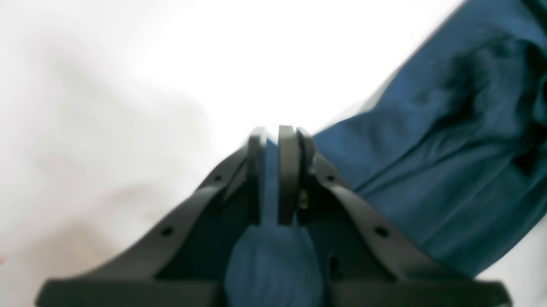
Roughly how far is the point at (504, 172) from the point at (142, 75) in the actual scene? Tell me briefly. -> Going straight from the point at (504, 172) to the point at (142, 75) covers 13.5 in.
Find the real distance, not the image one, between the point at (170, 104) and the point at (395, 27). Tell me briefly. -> A string stretched from the point at (170, 104) to the point at (395, 27) would measure 8.4 in.
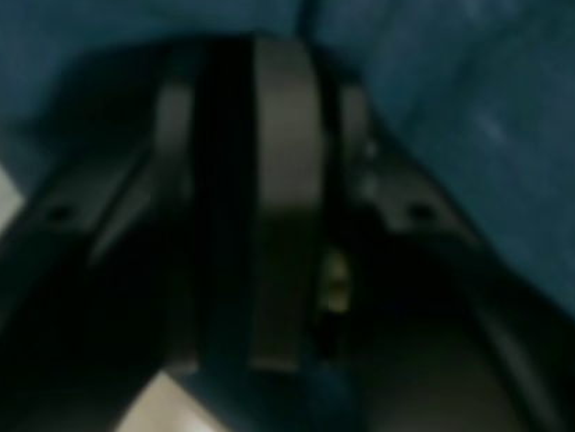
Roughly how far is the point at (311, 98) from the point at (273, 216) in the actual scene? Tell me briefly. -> Going straight from the point at (311, 98) to the point at (273, 216) covers 0.6 in.
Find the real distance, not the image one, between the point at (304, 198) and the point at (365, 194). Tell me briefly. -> A string stretched from the point at (304, 198) to the point at (365, 194) would measure 0.3 in.
